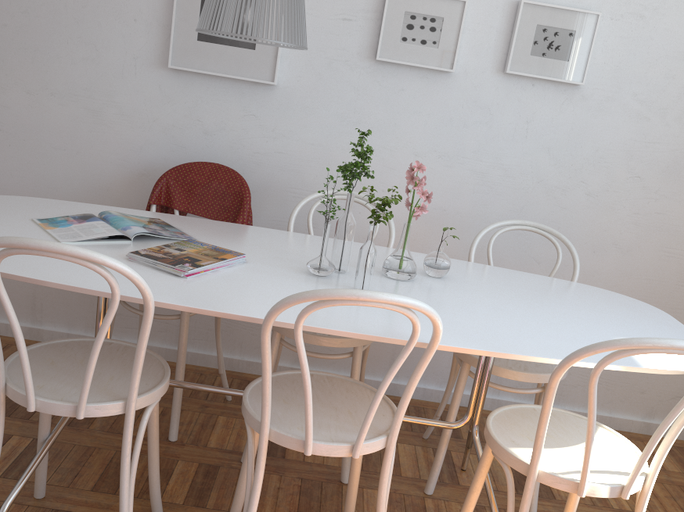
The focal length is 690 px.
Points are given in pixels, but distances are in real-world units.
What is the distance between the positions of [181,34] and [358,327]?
166 centimetres

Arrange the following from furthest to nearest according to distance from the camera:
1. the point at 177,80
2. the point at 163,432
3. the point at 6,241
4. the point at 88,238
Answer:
the point at 177,80, the point at 163,432, the point at 88,238, the point at 6,241

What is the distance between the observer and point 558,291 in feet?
7.28

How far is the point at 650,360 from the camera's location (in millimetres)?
1694

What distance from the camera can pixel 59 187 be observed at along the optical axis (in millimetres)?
2909

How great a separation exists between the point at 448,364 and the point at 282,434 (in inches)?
63.7

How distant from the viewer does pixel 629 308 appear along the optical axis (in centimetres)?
216

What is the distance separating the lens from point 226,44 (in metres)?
2.72

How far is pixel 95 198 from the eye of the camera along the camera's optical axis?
292cm

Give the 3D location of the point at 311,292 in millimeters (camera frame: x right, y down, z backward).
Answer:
(-60, 73, -1374)

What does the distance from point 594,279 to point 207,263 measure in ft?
6.05

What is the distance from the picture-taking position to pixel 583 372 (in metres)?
3.08

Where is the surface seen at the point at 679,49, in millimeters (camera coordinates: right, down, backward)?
(1325, -811, -2749)

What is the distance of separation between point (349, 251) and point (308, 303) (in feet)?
1.13

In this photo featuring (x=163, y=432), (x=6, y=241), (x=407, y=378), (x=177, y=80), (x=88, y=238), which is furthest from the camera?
(x=407, y=378)

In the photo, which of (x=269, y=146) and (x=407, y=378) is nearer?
(x=269, y=146)

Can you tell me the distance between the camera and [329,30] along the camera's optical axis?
2748 mm

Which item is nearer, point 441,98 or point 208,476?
point 208,476

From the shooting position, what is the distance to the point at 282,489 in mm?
2259

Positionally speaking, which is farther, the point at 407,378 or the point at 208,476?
the point at 407,378

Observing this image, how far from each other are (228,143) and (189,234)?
791mm

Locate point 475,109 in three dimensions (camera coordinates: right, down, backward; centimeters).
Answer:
(54, -59, -281)

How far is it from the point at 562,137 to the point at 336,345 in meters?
1.34
